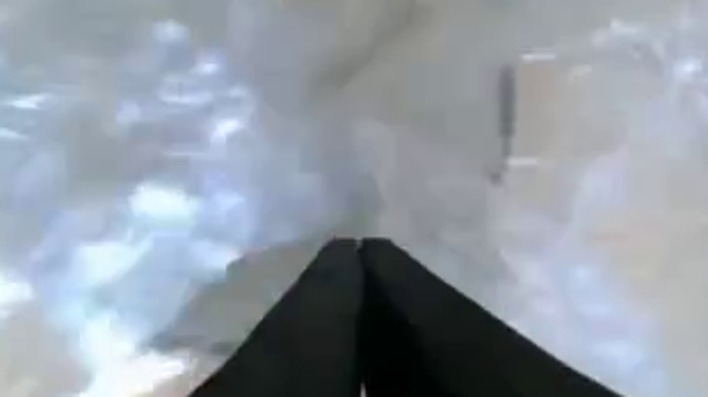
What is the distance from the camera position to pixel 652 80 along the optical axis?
8.02 inches

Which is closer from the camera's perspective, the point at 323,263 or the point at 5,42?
the point at 323,263

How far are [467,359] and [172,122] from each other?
15.0cm

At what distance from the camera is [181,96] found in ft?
0.657

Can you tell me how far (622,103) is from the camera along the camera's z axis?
0.671 ft

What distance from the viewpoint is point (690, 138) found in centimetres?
20.9

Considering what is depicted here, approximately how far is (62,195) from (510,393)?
179 mm

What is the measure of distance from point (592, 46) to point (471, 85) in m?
0.034

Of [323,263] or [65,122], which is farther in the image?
[65,122]

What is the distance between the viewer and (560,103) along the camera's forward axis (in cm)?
20.3

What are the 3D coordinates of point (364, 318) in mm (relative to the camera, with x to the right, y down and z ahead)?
(1, 13, 85)

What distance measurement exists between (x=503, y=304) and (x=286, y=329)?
147mm

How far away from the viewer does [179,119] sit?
202 mm

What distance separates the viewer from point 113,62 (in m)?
0.199

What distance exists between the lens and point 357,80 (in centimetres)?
19.7

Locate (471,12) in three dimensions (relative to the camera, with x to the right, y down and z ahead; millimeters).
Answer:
(31, -50, 197)

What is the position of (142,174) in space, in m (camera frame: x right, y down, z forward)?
(-0.061, -0.007, 0.209)

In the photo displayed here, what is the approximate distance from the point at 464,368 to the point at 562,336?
6.29 inches

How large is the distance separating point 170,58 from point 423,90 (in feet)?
0.227

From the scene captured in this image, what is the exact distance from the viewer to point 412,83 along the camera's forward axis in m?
0.199
